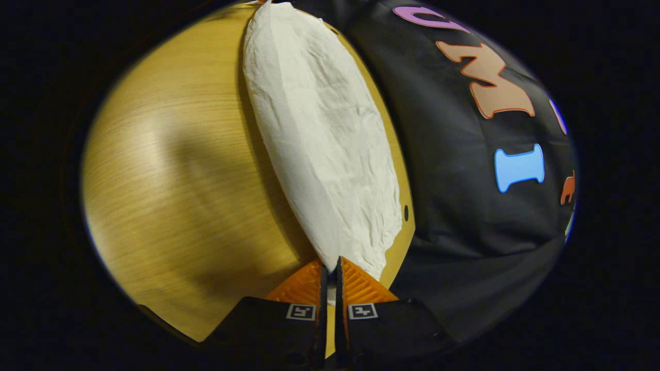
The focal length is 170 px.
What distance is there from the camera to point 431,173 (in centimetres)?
50.2

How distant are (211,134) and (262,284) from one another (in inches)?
4.99

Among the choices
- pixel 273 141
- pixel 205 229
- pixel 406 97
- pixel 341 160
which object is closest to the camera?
pixel 205 229

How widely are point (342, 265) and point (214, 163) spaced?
13.1 cm

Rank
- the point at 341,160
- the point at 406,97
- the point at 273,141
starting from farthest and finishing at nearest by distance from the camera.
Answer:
the point at 406,97 → the point at 341,160 → the point at 273,141

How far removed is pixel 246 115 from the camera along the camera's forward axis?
10.3cm

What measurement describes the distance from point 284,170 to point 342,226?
3.64 inches

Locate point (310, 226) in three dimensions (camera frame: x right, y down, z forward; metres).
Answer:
(-0.016, 0.033, 0.125)

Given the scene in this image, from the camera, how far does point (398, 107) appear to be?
0.472 m

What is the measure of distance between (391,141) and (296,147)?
1.266 feet

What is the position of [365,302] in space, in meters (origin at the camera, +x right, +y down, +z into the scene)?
(0.020, 0.072, 0.070)

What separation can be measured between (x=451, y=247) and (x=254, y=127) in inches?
30.13

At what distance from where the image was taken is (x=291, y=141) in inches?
4.50

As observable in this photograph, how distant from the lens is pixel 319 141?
0.163 meters

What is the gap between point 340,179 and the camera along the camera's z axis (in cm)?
17.9

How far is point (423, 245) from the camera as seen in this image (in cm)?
59.8

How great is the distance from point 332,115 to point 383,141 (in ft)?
0.606

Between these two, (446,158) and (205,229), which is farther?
(446,158)

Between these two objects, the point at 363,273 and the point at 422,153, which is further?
the point at 422,153

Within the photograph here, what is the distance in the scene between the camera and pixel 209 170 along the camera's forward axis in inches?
3.25

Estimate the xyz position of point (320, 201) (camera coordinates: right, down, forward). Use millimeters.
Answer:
(-8, 11, 137)

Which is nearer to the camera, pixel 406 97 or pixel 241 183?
pixel 241 183

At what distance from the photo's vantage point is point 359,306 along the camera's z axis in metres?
0.065
